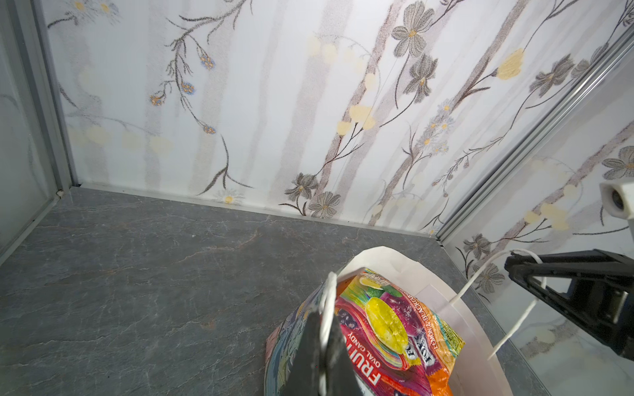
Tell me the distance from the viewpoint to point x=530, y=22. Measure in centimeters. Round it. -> About 53 centimeters
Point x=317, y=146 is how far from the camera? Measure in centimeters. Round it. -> About 59 centimeters
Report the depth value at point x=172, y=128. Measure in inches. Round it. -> About 18 inches
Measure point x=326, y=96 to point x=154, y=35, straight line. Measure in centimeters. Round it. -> About 33 centimeters
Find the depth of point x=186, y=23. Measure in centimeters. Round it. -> About 38 centimeters
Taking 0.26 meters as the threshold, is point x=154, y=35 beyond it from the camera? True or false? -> True
